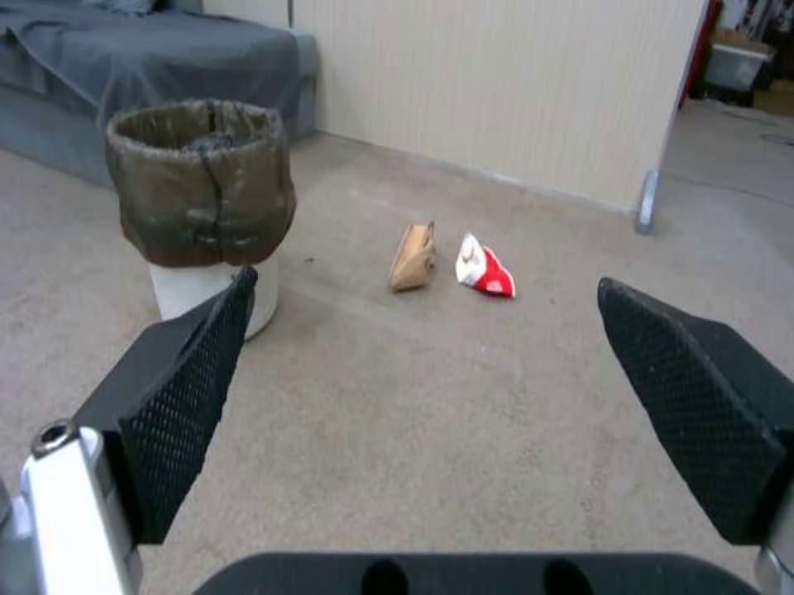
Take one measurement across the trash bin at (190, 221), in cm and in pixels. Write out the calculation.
Actual size: about 25.4 cm
Endpoints: (122, 231), (294, 208)
Size in pixels = sqrt((294 - 122)^2 + (231 - 208)^2) = 174 px
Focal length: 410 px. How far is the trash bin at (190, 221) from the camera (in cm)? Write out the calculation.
Distance = focal length * actual size / size in pixels = 410 * 25.4 / 174 = 59.9 cm
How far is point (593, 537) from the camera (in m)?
0.486
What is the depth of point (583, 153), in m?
1.315
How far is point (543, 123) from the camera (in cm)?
133.5
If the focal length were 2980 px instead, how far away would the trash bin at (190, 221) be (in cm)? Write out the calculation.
Distance = focal length * actual size / size in pixels = 2980 * 25.4 / 174 = 435.0 cm
